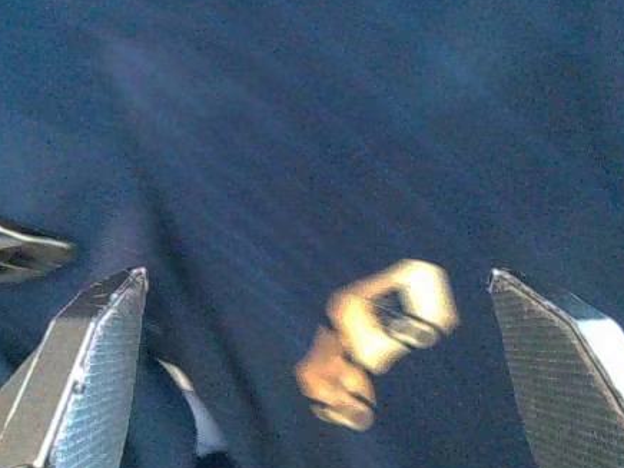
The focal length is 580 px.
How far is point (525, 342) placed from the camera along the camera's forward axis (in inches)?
3.99

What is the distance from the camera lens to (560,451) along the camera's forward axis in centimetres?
8.9

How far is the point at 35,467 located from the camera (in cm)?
6.6

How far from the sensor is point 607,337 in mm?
85

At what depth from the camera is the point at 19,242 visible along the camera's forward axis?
197 millimetres

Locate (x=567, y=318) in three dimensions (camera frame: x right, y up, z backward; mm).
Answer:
(37, -12, -89)

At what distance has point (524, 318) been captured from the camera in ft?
0.33

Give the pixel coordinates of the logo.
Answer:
(381,334)

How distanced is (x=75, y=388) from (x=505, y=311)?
0.07 m

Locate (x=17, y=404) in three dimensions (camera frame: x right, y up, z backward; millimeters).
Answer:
(-37, -22, -72)

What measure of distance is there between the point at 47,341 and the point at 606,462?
3.02 inches

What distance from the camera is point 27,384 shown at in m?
0.07

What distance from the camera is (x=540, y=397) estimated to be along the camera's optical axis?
9.7 centimetres

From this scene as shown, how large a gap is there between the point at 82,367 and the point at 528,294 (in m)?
0.07
